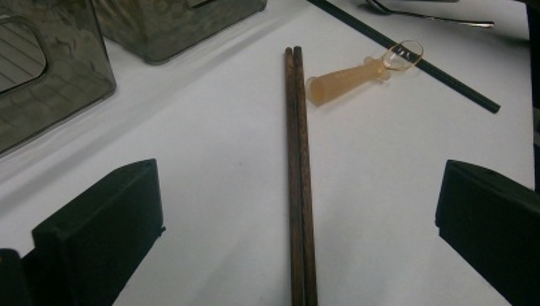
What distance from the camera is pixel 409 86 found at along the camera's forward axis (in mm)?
245

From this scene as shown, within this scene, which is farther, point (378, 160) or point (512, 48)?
point (512, 48)

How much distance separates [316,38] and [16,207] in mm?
255

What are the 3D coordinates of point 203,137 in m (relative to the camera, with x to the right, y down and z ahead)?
(-0.040, -0.009, 0.176)

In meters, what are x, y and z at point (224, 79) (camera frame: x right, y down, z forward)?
(-0.034, -0.054, 0.214)

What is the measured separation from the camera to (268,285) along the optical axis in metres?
0.128

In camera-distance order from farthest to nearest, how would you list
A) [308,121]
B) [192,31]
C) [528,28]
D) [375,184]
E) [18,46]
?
[528,28] → [192,31] → [308,121] → [375,184] → [18,46]

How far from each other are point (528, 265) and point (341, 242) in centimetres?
8.7

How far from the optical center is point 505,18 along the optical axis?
0.389 metres

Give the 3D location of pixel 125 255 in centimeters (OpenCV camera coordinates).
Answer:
(-3.3, 2.4, 6.7)

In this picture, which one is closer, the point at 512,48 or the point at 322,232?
the point at 322,232

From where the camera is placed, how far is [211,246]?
13.5cm

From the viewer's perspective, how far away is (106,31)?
0.216 metres

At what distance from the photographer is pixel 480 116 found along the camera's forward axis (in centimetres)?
23.3

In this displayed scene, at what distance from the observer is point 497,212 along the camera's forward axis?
0.069m

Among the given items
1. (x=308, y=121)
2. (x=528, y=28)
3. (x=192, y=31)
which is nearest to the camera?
(x=308, y=121)

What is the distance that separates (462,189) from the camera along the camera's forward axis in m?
0.079

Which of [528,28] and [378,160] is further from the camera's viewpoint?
[528,28]

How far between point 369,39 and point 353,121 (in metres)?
0.132

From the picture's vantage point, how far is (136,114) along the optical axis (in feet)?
0.591

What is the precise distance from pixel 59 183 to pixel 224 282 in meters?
0.096

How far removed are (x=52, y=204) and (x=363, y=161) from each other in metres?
0.169

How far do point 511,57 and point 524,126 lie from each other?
5.05 inches
